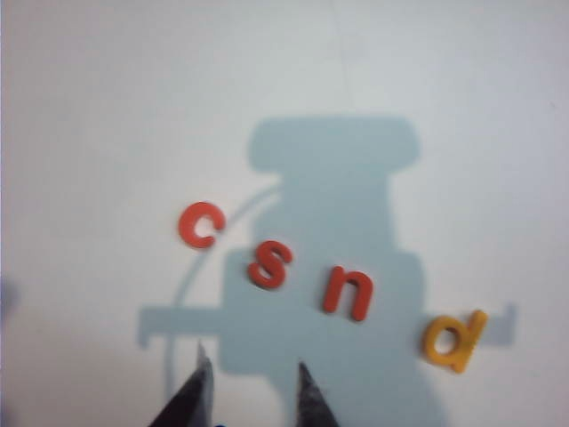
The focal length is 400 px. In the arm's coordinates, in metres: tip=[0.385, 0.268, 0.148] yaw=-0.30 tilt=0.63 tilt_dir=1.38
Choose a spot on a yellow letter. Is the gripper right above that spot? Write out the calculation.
Yellow letter: pixel (454, 340)
Going straight down, the gripper lands at: (291, 301)
Error right in the image: about 0.080 m
Error up in the image: about -0.016 m
Image right, in the arm's axes = (cos(yaw), sin(yaw)) = (cos(-0.30), sin(-0.30)) = (0.955, -0.296)
Image up, in the arm's axes = (-sin(yaw), cos(yaw)) = (0.296, 0.955)
Move = error right * image right + error up * image up = 0.080 * (0.955, -0.296) + (-0.016) * (0.296, 0.955) = (0.072, -0.039) m
Goal = tip + move = (0.385, 0.268) + (0.072, -0.039) = (0.457, 0.229) m
Length of the move = sqrt(0.072^2 + (-0.039)^2) = 0.082 m
Lined up (within 0.02 m)? 0.082 >= 0.02, so no
